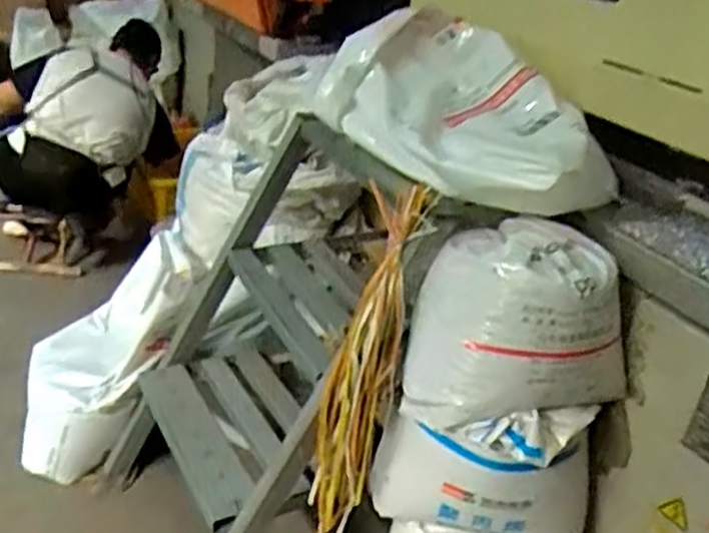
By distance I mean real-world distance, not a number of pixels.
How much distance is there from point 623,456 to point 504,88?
0.705m

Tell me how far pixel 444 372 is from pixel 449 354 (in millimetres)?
31

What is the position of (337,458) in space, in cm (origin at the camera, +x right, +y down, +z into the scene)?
(-2.9, 34.2, 128.1)

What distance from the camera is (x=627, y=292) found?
1208mm

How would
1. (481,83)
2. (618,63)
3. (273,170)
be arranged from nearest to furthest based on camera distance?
(618,63)
(481,83)
(273,170)

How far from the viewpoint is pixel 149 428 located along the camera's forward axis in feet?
5.546

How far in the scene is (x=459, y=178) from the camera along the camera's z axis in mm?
1132

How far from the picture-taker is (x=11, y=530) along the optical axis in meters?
1.755

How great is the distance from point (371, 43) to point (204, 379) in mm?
887

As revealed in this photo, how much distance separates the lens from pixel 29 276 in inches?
98.02

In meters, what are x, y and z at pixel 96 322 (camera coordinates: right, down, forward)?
(-0.662, 0.143, 1.847)

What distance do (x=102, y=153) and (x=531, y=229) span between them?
163.3cm

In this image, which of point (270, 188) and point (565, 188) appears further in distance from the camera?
point (270, 188)

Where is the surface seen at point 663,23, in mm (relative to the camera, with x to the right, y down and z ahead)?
(526, -414, 1226)

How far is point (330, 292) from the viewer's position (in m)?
1.773

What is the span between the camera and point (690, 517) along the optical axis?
1.204 m

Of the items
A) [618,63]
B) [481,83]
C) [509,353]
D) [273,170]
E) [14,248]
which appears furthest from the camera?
[14,248]

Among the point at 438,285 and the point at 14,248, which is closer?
the point at 438,285

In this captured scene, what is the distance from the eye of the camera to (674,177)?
56.09 inches

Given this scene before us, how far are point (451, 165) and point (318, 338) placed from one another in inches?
30.31

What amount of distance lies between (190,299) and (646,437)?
3.420 ft

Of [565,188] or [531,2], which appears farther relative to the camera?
[531,2]

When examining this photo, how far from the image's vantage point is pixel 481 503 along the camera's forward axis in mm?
1198
